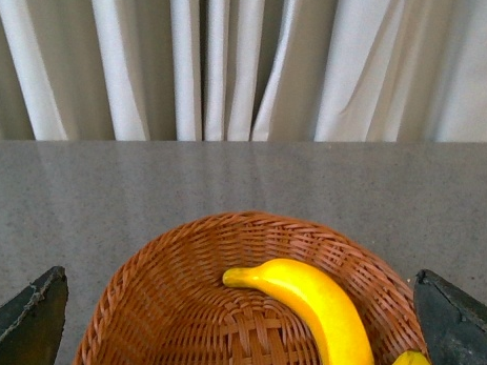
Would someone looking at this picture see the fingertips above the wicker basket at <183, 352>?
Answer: Yes.
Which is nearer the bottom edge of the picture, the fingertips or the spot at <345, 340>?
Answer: The spot at <345, 340> is closer to the bottom edge than the fingertips.
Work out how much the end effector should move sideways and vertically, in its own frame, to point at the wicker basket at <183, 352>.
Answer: You'd move 2.7 cm left and 21.5 cm down.
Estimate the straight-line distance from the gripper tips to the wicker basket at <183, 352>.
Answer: 26.3 cm in a straight line.
